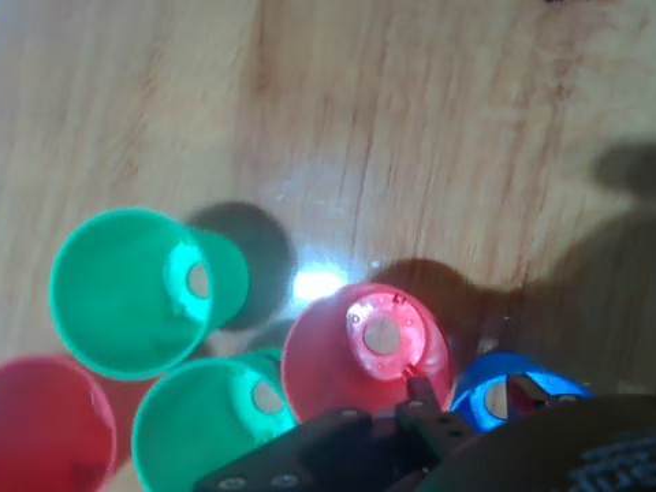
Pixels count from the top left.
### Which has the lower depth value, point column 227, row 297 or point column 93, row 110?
point column 227, row 297

